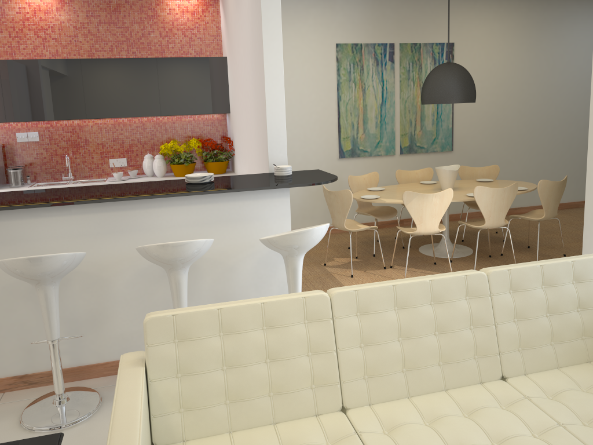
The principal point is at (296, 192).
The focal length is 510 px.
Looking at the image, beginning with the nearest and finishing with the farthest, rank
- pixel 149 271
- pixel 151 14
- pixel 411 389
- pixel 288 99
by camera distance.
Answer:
pixel 411 389 → pixel 149 271 → pixel 151 14 → pixel 288 99

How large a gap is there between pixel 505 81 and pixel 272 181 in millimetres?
5154

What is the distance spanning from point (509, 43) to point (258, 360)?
22.2 feet

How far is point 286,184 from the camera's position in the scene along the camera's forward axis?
349cm

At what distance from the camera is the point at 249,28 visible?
4.48 meters

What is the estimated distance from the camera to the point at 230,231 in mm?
3520

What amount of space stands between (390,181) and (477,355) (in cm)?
493

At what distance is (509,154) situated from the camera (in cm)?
763

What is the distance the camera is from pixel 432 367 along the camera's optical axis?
2303 millimetres

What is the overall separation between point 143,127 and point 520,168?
5.45m

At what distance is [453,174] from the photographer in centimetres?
579

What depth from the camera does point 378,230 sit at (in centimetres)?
715

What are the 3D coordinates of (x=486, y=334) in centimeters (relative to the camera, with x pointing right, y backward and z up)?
(88, -238, -66)

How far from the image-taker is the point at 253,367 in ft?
6.94

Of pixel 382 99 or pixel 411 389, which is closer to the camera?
pixel 411 389

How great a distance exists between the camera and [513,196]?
5.18m

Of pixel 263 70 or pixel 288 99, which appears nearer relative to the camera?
pixel 263 70

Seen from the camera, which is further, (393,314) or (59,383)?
(59,383)

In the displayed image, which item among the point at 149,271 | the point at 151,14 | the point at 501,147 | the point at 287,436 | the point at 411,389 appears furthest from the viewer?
the point at 501,147

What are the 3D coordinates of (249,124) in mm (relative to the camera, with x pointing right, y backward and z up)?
(-451, -4902, 644)

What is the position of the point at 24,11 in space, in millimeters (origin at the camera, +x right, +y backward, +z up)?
(-3044, -5727, 2020)

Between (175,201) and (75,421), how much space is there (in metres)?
1.40

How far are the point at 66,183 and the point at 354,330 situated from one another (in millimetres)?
4817
